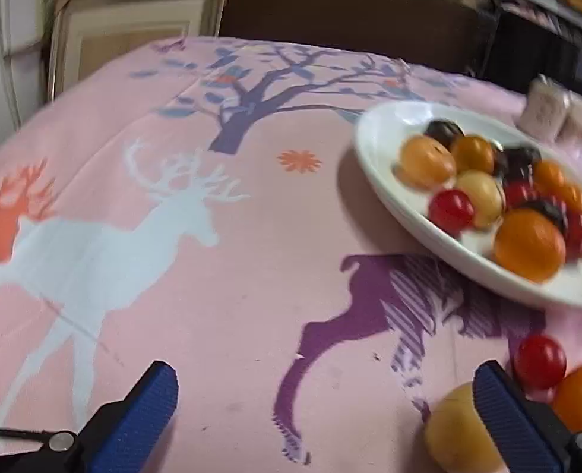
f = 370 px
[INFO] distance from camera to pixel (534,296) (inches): 6.1
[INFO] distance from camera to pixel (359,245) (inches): 8.5
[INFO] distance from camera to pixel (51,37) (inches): 39.2
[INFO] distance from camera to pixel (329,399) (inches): 5.6
